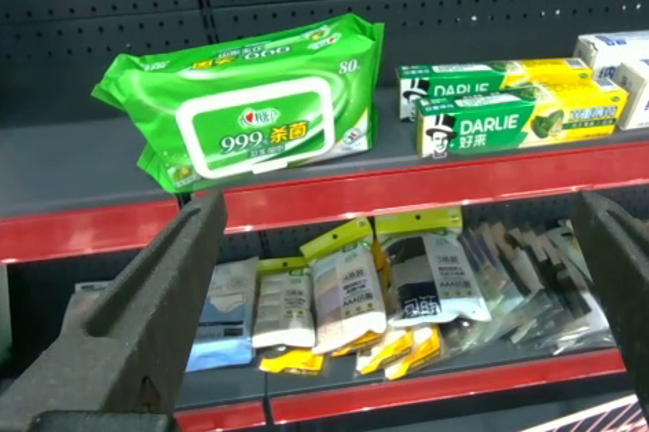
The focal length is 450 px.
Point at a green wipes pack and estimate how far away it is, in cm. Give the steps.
Location: (248, 105)
Edges: (137, 126), (374, 83)
Size in the image = √((374 - 137)² + (126 - 83)²) = 241 px
Physical size ≈ 18.8 cm
Distance = focal length × physical size / size in the image = 450 × 18.8 / 241 = 35.1 cm
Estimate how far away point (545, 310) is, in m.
0.85
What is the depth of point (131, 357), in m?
0.08
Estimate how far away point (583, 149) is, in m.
0.44
